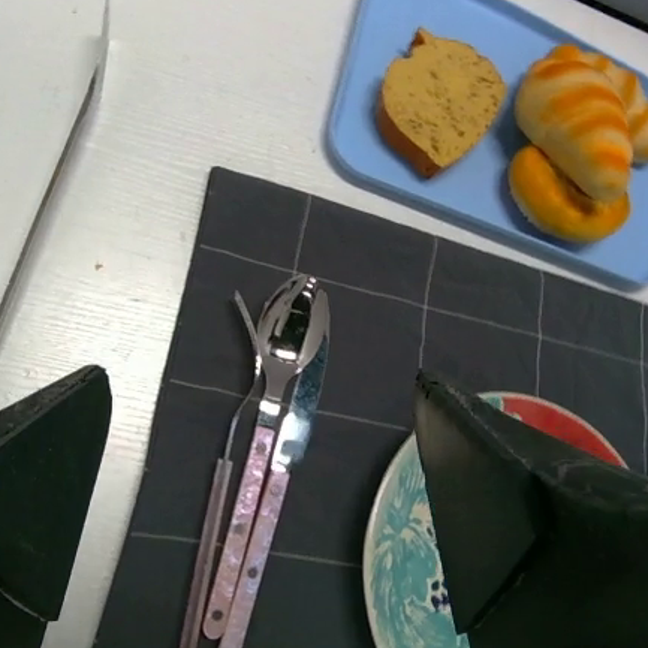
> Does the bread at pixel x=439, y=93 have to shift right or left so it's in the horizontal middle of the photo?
Left.
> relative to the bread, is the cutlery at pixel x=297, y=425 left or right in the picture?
Left.
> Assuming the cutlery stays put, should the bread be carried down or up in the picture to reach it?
Down.
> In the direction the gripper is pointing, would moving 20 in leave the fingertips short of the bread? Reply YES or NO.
NO.
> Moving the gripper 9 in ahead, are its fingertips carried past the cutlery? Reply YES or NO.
YES.
